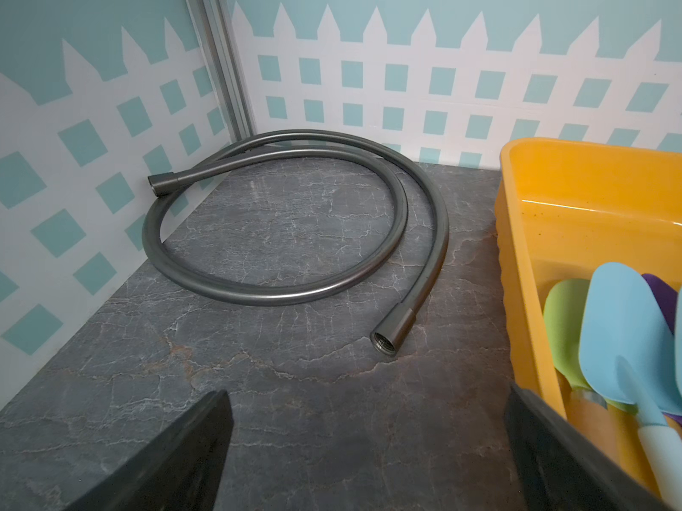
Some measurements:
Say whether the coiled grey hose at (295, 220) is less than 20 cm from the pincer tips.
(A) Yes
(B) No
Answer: B
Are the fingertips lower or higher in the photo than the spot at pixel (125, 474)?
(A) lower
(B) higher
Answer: B
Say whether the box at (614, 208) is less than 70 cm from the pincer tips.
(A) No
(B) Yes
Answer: B
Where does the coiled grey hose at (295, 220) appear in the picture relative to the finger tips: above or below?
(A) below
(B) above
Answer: B
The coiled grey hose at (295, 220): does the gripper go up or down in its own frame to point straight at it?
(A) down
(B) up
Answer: A
